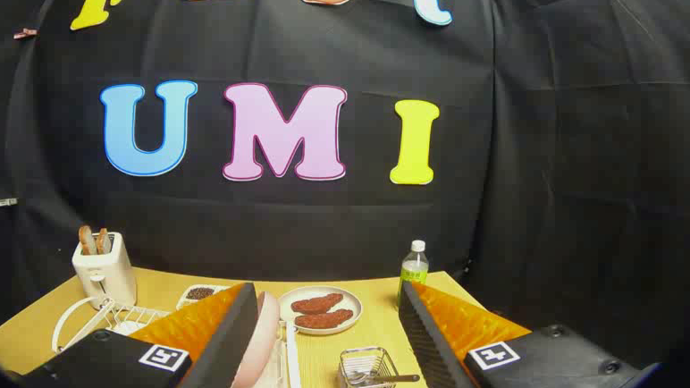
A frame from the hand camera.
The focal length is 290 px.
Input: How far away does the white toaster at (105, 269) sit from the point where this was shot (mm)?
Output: 456 millimetres or so.
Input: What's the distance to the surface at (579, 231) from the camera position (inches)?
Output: That's 27.1 inches.
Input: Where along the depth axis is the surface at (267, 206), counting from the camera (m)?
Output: It's 0.814 metres away.
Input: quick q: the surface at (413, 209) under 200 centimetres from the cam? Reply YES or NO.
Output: YES
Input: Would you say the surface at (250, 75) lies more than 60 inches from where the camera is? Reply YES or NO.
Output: NO
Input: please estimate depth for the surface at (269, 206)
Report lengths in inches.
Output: About 32.1 inches from the camera.
